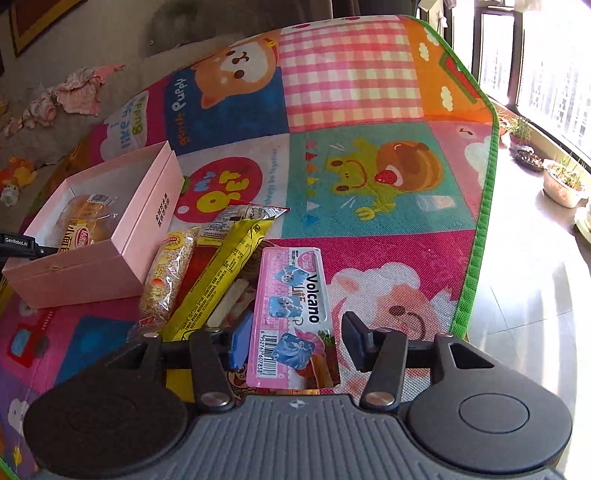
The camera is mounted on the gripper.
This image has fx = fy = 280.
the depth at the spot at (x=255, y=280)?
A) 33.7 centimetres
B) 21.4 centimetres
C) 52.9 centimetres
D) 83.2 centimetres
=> B
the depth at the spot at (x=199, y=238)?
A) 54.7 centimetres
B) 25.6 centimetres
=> B
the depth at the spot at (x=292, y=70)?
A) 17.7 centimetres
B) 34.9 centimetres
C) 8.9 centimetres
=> B
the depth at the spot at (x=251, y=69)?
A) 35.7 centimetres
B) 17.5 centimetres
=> A
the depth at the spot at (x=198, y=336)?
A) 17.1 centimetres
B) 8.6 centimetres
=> B
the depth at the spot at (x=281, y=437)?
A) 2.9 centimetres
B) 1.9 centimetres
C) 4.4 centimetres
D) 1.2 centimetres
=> C
